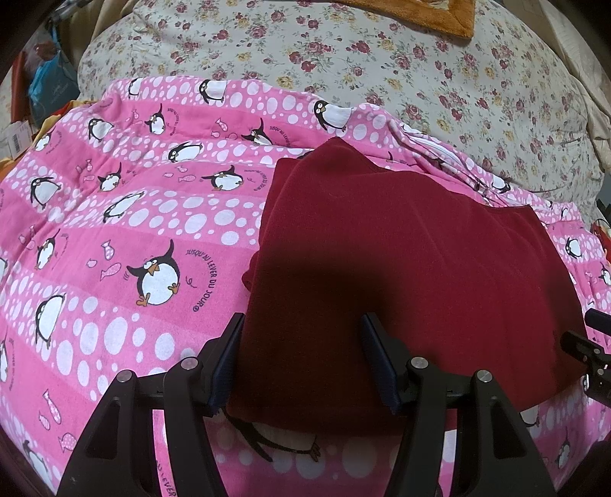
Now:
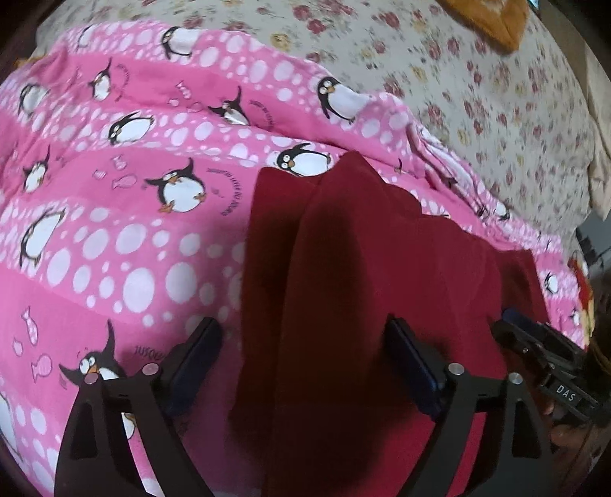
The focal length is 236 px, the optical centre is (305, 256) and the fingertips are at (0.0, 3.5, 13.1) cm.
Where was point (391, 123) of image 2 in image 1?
[374, 124]
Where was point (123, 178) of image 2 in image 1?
[186, 176]
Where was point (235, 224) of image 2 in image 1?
[262, 194]
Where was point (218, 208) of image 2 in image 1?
[251, 187]
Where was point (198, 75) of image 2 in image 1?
[230, 113]
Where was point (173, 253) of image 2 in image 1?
[221, 206]
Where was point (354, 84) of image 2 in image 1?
[343, 103]
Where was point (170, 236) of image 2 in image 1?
[220, 200]
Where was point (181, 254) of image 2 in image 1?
[227, 206]
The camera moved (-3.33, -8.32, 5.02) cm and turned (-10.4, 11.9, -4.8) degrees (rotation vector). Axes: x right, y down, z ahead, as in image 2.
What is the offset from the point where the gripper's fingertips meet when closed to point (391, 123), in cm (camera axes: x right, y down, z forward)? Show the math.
Match in image 1: (374, 124)
Lens distortion: large, but it mostly cancels out here
Without the rotation = (374, 124) rotated by (10.4, -11.9, 4.8) degrees = (342, 74)
Shift in x = 342 - 391 = -49 px
Pixels from centre = 342 - 305 = 37 px
Depth = (focal length * move right - pixels from centre * move ahead) / shift = (236 * (-3.33) - 37 * 5.02) / (-49) = (-785.88 - 185.74) / (-49) = -971.62 / (-49) = 19.8 cm
Right of the camera: about 8.7 cm
Down from the camera: about -13.4 cm
Offset = (right, down, depth) - fingertips = (8.7, -13.4, 19.8) - (0.0, 3.5, 13.1) = (8.7, -16.9, 6.7) cm
Between the fingers? no
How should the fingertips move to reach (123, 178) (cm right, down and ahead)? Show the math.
Match in image 1: (186, 176)
Lens distortion: large, but it mostly cancels out here
Without the rotation = (186, 176) rotated by (10.4, -11.9, 4.8) degrees = (111, 93)
Shift in y = 93 - 178 = -85 px
Pixels from centre = 93 - 256 = -163 px
Depth = (focal length * move down - pixels from centre * move ahead) / shift = (236 * (-8.32) - (-163) * 5.02) / (-85) = (-1963.52 - (-818.26)) / (-85) = -1145.26 / (-85) = 13.5 cm
Right of the camera: about -14.1 cm
Down from the camera: about -6.0 cm
Offset = (right, down, depth) - fingertips = (-14.1, -6.0, 13.5) - (0.0, 3.5, 13.1) = (-14.1, -9.5, 0.4) cm
Between the fingers? no
